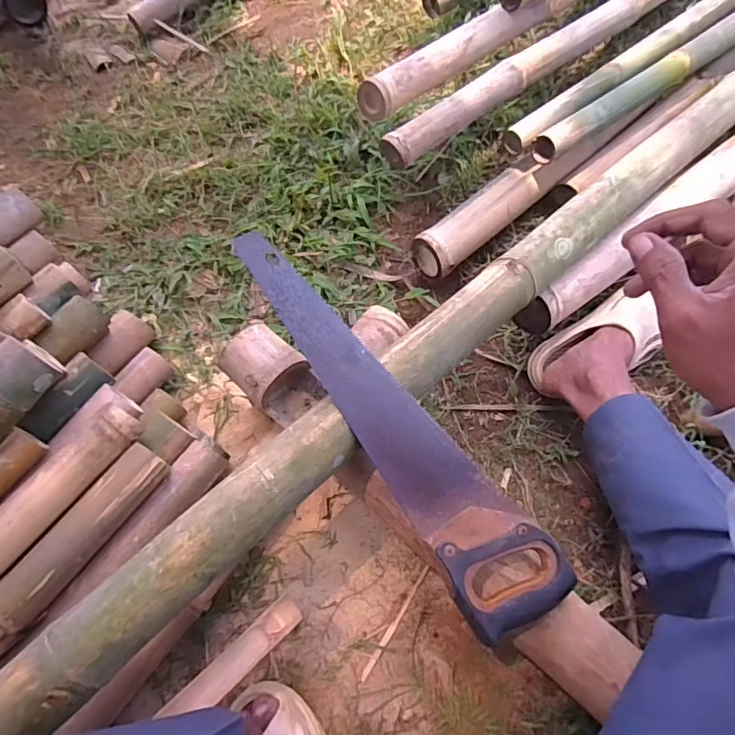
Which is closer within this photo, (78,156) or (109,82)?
(78,156)

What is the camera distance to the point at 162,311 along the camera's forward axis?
2.923ft

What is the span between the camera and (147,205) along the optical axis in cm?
101.1

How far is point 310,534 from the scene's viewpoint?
71.8cm

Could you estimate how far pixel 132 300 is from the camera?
89.3 centimetres

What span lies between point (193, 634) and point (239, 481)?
28.5 centimetres

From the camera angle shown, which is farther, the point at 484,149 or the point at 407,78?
the point at 484,149

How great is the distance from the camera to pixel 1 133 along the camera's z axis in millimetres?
1085

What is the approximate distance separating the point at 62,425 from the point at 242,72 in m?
0.918

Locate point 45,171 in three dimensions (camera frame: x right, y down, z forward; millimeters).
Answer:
(-664, -404, 1049)

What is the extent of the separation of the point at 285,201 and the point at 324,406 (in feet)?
1.930

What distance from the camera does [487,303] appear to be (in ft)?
2.088

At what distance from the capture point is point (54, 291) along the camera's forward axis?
689 millimetres

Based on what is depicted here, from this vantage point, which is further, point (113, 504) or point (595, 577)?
point (595, 577)

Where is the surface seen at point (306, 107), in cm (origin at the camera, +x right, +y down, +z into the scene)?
(-12.9, -55.4, 108.4)

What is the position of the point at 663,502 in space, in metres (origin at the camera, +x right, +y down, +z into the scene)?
(0.325, 0.148, 0.557)

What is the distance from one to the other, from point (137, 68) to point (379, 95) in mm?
739

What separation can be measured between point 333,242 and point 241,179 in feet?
0.830

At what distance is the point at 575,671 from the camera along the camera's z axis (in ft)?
1.769

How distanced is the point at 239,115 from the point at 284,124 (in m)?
0.107

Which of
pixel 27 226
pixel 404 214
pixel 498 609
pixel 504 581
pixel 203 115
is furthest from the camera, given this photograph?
pixel 203 115

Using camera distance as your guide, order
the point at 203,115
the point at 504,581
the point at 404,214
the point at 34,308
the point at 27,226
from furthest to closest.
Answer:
the point at 203,115, the point at 404,214, the point at 27,226, the point at 34,308, the point at 504,581

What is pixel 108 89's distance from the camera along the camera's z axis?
3.857ft
